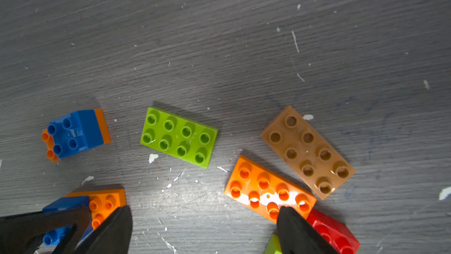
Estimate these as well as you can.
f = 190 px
Is the slanted orange brick seen at (255, 187) less than 4.6 cm away from the gripper tips or not? (Y/N)
Answer:
N
Is the pointing axis of your fingers within 2 cm of the green brick seen at (175, 135)? (Y/N)
Answer:
N
Would you say the blue brick seen at (75, 130) is less than 8.3 cm from the gripper's fingertips? (Y/N)
Answer:
N
gripper pushed 9 cm where it points... still short of the green brick seen at (175, 135)? (Y/N)
Answer:
N
